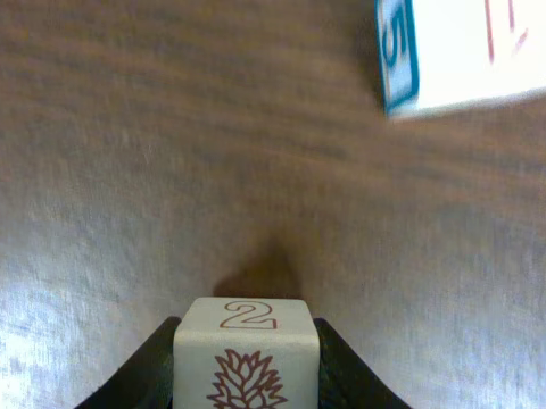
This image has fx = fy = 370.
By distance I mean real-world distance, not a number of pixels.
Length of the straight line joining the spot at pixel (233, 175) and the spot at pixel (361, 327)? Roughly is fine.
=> A straight line from the spot at pixel (233, 175) to the spot at pixel (361, 327) would be 5 cm long.
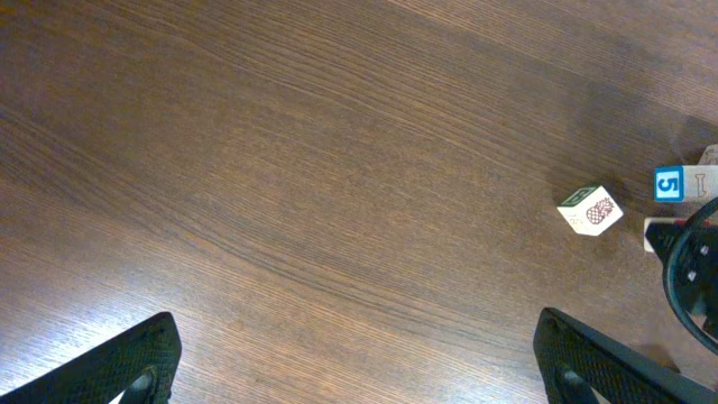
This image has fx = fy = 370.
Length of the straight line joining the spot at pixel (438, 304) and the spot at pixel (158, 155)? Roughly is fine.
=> A straight line from the spot at pixel (438, 304) to the spot at pixel (158, 155) would be 29 cm long.
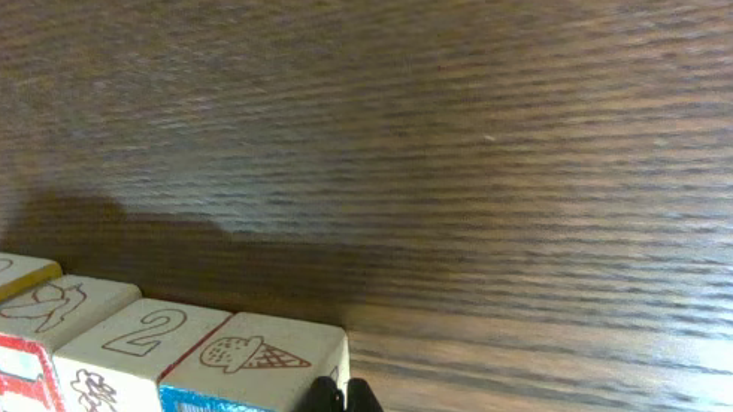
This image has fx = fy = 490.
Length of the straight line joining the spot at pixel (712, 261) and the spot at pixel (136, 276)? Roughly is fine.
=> A straight line from the spot at pixel (712, 261) to the spot at pixel (136, 276) would be 13 cm long.
